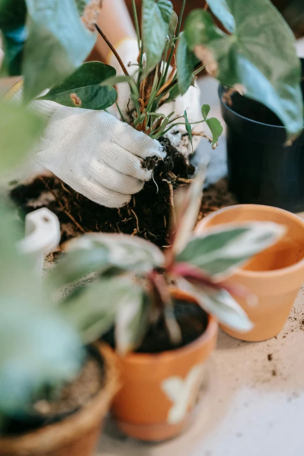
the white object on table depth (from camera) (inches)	24
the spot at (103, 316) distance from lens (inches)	20
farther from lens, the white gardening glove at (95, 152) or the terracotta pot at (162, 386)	white gardening glove
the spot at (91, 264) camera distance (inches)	20
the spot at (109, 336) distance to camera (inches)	22
